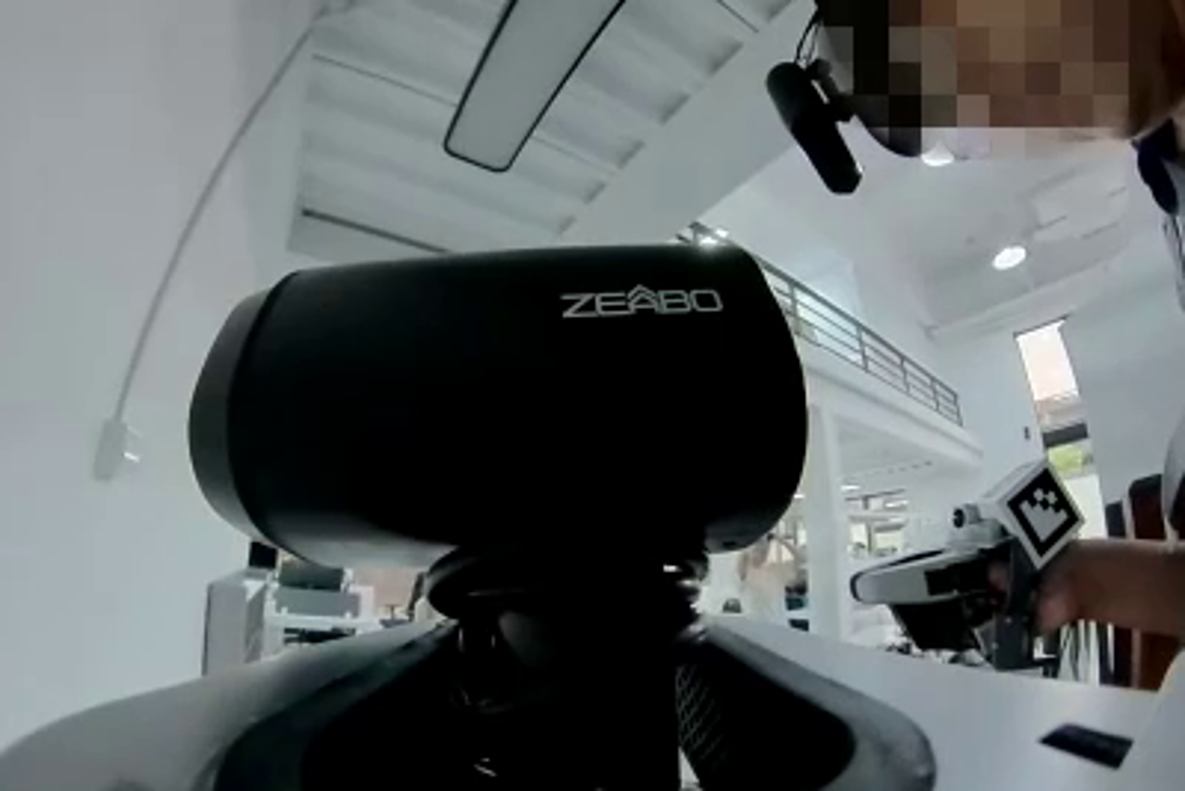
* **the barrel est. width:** 6.6 centimetres
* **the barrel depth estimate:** 9.0 centimetres
